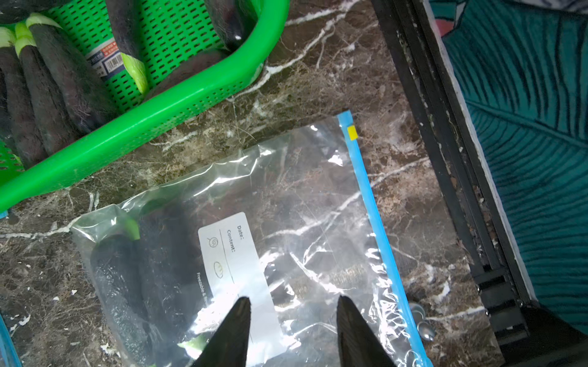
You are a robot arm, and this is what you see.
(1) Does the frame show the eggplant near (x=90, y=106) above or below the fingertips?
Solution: above
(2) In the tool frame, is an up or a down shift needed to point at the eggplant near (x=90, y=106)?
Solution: up
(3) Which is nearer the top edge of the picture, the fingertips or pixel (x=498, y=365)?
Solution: the fingertips
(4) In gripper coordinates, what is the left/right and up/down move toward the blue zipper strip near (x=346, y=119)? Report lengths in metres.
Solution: right by 0.059 and up by 0.051
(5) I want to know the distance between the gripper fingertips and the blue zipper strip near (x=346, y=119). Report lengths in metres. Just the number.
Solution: 0.189
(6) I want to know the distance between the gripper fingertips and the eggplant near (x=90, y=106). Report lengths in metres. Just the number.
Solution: 0.264
